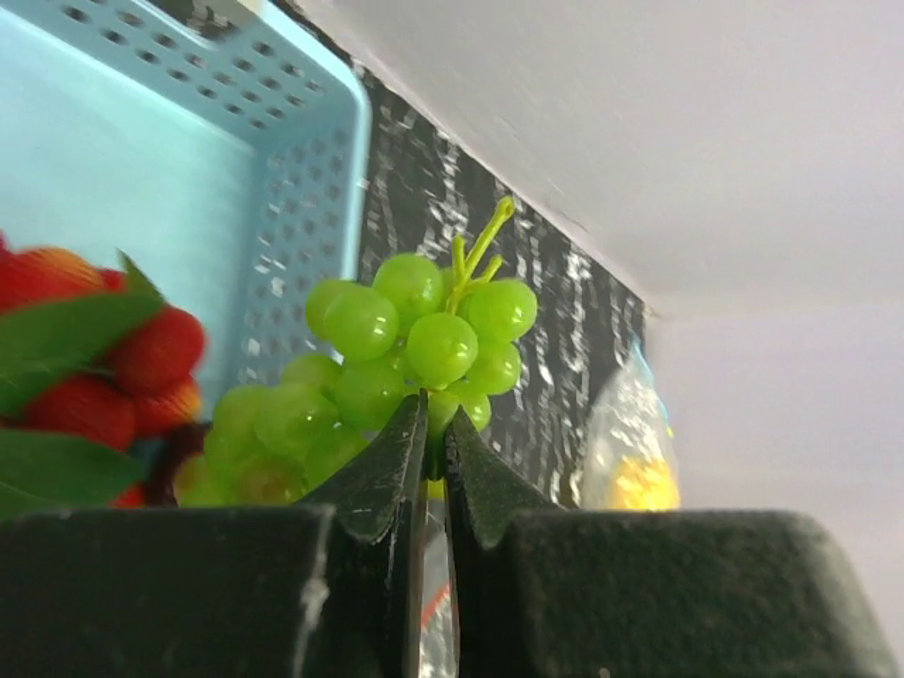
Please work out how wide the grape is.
1.9 cm
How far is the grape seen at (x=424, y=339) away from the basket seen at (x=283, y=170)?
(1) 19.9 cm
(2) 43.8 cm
(1) 19.9 cm
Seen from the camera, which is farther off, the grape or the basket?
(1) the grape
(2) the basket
(2) the basket
